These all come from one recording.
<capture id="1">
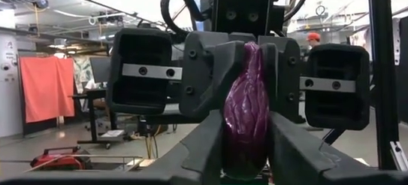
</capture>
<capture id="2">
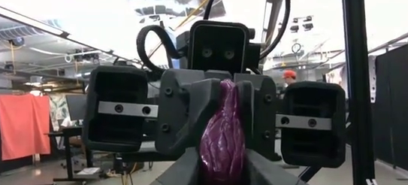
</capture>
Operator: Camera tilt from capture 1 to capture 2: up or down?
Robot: Up.
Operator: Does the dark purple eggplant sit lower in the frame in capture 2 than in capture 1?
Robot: Yes.
